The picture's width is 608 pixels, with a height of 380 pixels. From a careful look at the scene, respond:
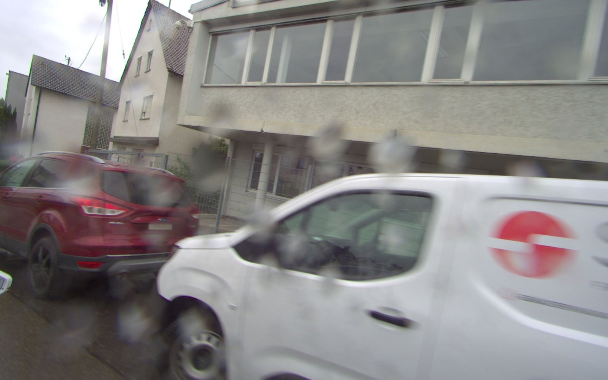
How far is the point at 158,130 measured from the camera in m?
16.4

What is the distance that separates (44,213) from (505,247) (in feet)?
15.0

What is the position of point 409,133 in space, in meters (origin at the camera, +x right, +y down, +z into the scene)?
(2.35, -1.41, 7.05)

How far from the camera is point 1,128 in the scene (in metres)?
24.8

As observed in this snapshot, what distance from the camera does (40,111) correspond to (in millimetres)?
25614

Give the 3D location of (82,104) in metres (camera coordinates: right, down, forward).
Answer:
(-19.56, -7.90, 27.45)

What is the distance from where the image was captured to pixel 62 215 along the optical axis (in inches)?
138

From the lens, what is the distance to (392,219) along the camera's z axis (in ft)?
5.63

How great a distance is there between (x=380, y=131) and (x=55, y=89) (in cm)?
2988

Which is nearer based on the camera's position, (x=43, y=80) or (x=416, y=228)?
(x=416, y=228)

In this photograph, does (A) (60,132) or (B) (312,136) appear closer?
(B) (312,136)

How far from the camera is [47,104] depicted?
25.9m

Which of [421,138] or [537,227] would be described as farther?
[421,138]

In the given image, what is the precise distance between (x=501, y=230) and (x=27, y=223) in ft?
16.4

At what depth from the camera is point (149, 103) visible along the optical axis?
1825 centimetres

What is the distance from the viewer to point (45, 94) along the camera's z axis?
25.7 m

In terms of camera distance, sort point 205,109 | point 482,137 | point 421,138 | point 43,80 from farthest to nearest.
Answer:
1. point 43,80
2. point 205,109
3. point 421,138
4. point 482,137

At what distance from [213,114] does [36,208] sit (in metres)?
7.60

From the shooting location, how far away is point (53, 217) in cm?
349

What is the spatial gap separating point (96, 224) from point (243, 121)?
22.0 ft

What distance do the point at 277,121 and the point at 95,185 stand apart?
21.1ft

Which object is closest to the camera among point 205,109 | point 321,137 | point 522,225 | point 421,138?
point 522,225

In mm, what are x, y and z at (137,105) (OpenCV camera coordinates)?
(-10628, -5668, 19742)
